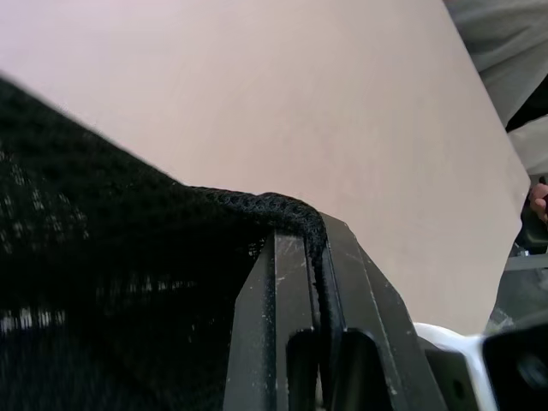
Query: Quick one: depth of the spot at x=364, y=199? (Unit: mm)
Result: 271
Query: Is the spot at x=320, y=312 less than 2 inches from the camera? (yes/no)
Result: no
